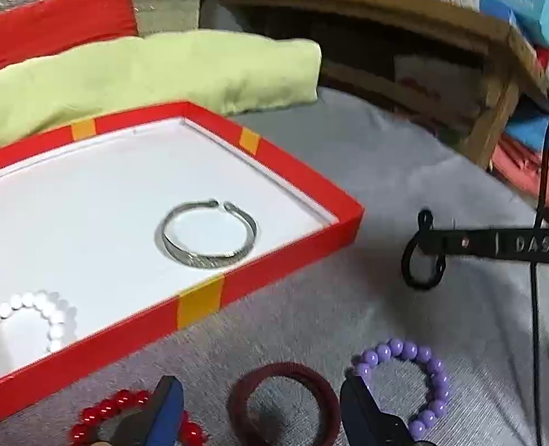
Could you figure out which of the surface at (90,389) and the surface at (39,234) is farther away? -> The surface at (39,234).
What distance is the surface at (138,226) from the camera at? I need it in cm. -> It's roughly 23 cm from the lens.
Between the surface at (114,334) and the surface at (138,247), what's the distance? I need it in cm. -> They're about 8 cm apart.
Answer this for the image: the surface at (114,334) closer to the camera than the surface at (226,267)? -> Yes
Does the gap between the lens and the surface at (138,247) exceed 40 cm? -> No
Estimate the camera's range to the surface at (19,322). I need it in cm. -> The depth is 15 cm.
